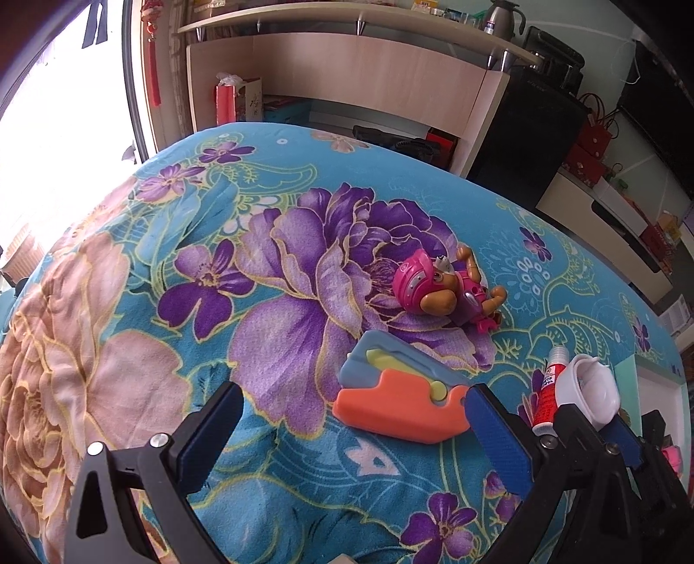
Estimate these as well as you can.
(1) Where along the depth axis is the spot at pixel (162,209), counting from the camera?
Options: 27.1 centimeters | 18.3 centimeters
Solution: 18.3 centimeters
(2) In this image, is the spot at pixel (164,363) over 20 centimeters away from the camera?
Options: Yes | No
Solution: No
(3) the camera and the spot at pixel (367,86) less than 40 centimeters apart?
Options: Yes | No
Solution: No
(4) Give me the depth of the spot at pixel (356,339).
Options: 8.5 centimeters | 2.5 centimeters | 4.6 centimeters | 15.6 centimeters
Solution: 15.6 centimeters
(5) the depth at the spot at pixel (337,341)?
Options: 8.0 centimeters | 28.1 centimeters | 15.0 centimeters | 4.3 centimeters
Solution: 15.0 centimeters
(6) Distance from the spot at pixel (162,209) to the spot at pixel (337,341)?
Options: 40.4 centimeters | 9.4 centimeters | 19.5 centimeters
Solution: 19.5 centimeters
